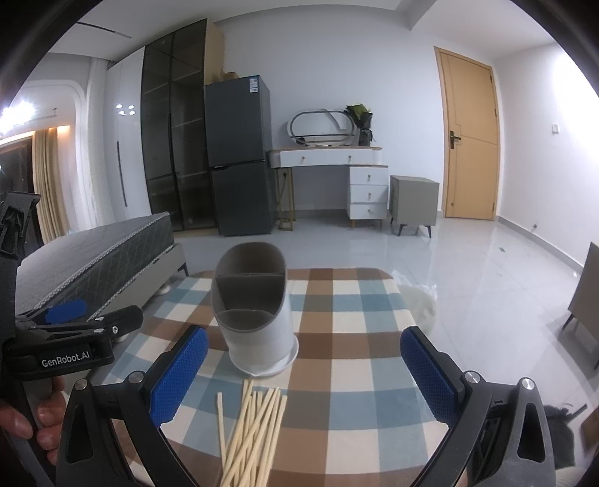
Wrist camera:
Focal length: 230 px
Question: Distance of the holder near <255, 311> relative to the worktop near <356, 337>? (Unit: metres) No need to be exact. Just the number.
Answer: 0.2

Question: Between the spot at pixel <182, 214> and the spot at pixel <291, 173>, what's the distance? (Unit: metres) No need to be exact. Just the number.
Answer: 1.2

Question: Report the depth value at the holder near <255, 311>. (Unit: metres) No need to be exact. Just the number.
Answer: 0.3

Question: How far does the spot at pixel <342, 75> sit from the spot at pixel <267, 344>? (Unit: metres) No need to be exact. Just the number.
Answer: 2.5

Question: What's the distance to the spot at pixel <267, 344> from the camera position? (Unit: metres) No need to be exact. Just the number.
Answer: 0.3

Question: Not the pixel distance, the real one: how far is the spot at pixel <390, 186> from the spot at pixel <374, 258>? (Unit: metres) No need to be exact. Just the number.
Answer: 0.9

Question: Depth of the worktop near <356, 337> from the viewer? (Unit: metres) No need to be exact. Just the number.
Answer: 0.4

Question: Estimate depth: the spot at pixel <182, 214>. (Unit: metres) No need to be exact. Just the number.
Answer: 2.0

